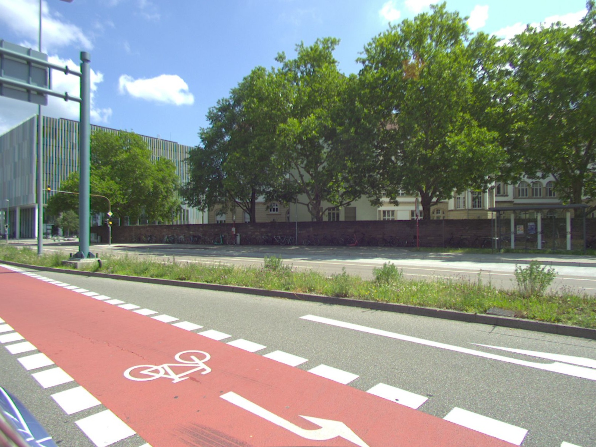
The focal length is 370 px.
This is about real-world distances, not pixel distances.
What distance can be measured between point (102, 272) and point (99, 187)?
40912 millimetres

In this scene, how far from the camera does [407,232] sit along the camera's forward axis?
30581 millimetres

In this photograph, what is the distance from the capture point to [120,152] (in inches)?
2092

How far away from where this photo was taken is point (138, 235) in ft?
161

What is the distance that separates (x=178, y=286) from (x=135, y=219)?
49.1m

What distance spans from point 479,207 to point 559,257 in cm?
3931

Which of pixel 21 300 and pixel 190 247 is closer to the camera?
pixel 21 300

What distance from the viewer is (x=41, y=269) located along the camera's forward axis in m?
13.6

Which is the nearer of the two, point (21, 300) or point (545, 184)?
point (21, 300)

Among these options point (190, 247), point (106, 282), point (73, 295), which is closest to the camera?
point (73, 295)

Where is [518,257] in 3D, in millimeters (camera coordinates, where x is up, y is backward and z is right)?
(-1666, -18667, 11255)

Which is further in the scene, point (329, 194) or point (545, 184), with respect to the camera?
point (545, 184)

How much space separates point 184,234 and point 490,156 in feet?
110

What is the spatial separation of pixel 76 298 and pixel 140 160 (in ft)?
152

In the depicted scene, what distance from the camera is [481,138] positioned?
21.9m

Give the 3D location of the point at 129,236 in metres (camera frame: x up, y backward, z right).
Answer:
(-1.72, -50.33, -22.44)

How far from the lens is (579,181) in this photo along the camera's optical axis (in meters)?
27.1

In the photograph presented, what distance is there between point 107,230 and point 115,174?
28.7 feet

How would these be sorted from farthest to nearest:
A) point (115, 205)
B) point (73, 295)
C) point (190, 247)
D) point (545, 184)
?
point (545, 184) > point (115, 205) > point (190, 247) > point (73, 295)

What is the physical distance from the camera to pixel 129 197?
58210 mm

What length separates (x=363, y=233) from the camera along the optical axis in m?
32.2

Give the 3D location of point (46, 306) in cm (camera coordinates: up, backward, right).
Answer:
(-153, -725, -480)

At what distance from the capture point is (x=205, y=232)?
41.8m
